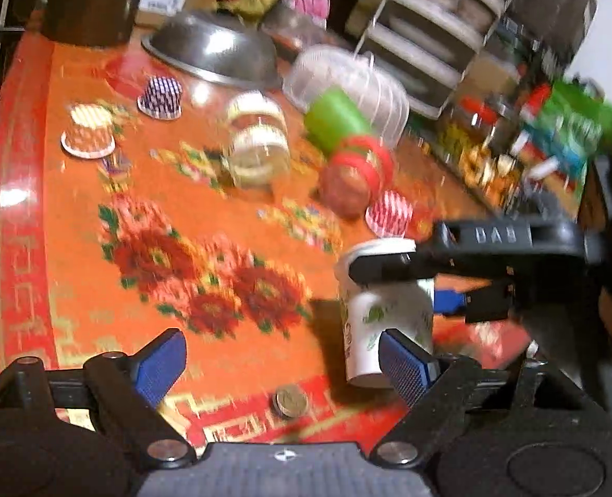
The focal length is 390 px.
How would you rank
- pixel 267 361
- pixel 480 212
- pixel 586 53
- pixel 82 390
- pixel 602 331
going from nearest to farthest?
pixel 82 390
pixel 602 331
pixel 267 361
pixel 480 212
pixel 586 53

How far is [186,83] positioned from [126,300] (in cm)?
36.9

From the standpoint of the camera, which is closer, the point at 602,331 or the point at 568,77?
the point at 602,331

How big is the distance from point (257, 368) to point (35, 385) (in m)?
0.156

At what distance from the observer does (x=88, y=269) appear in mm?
209

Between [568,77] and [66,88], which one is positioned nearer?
[66,88]

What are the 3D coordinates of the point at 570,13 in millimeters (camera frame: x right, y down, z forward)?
(839, -721, 826)

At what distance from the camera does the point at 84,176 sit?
0.854 ft

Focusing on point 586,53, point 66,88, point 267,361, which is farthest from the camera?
point 586,53

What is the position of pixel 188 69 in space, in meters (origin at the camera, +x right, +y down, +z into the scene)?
(-0.164, -0.256, 0.494)

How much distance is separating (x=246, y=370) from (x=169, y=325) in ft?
0.170

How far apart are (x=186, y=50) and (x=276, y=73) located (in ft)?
0.550

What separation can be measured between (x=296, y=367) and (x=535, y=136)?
110.5 centimetres

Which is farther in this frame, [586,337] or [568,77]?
[568,77]

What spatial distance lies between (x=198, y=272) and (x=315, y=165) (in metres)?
0.242

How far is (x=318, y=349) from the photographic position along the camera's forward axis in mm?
253

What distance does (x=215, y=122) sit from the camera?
0.415 meters

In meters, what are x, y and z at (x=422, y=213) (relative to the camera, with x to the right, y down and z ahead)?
(0.154, -0.045, 0.497)

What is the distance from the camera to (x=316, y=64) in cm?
55.9

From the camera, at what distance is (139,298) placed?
0.214 meters

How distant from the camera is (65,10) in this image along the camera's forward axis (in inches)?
15.28

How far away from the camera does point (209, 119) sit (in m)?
0.418

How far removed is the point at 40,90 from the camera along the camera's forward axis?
12.25 inches
